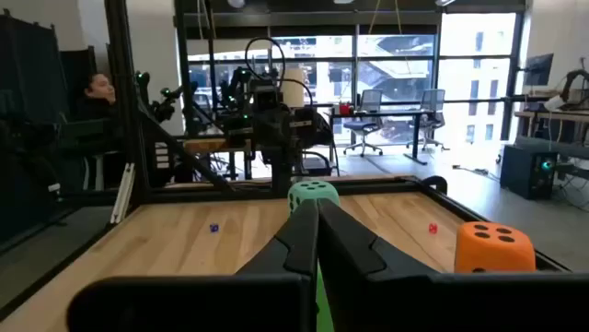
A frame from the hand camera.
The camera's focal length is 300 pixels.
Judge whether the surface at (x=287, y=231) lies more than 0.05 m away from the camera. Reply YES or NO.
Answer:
YES.
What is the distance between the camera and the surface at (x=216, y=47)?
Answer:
~4.55 m.
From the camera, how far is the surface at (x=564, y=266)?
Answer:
~0.42 m.
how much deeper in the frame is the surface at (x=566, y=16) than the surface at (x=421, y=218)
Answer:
~3.25 m.
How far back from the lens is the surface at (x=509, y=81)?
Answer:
~4.65 m.
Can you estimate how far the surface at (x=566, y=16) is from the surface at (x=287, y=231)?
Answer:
~5.56 m.
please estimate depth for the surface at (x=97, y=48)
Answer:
~3.39 m.
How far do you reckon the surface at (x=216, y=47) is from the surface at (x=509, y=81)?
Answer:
~4.57 m.
